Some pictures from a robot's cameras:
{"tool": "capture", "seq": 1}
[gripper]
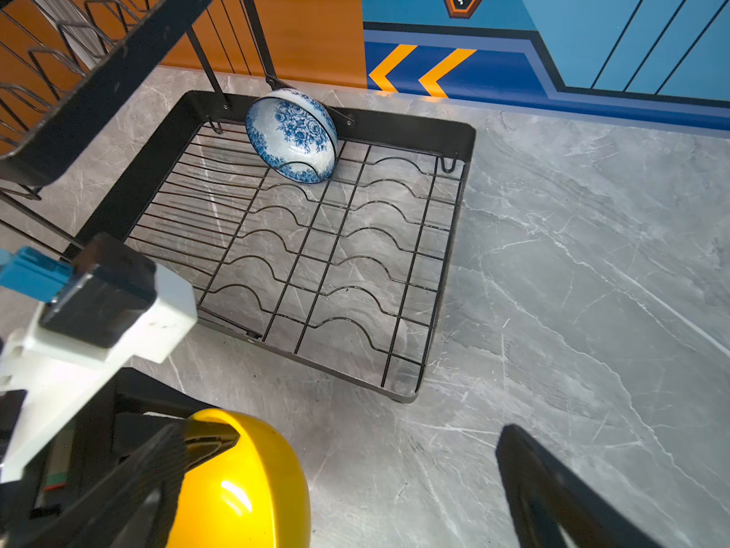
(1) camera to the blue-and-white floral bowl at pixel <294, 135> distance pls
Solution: Approximately 40.2 cm
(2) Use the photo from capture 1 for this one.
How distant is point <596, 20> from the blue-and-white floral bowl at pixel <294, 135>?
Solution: Approximately 38.2 cm
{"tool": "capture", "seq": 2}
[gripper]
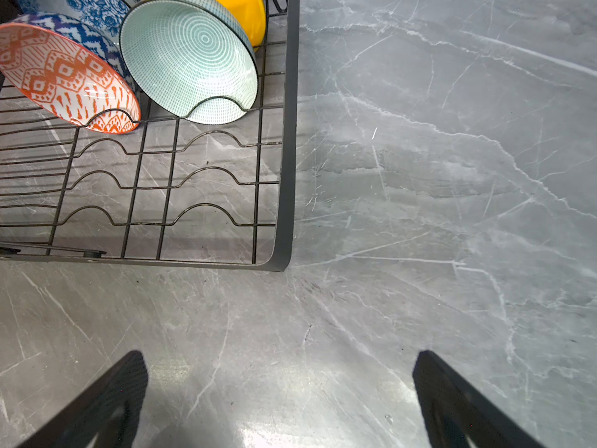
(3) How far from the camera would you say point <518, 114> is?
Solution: Approximately 23.6 cm
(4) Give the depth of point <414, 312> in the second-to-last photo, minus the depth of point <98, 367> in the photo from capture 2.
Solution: 8.9 cm
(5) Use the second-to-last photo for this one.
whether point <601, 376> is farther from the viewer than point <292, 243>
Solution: No
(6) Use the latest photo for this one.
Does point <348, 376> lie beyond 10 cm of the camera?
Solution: Yes
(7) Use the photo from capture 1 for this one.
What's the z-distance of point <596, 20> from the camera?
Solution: Approximately 36.9 cm
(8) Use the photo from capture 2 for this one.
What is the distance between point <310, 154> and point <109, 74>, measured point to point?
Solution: Approximately 23.8 cm
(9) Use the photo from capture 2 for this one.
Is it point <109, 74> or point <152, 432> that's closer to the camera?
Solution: Point <152, 432>
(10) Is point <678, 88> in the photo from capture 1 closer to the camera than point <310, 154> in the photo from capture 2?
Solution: No
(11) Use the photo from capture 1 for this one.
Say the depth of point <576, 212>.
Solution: Approximately 37.3 cm
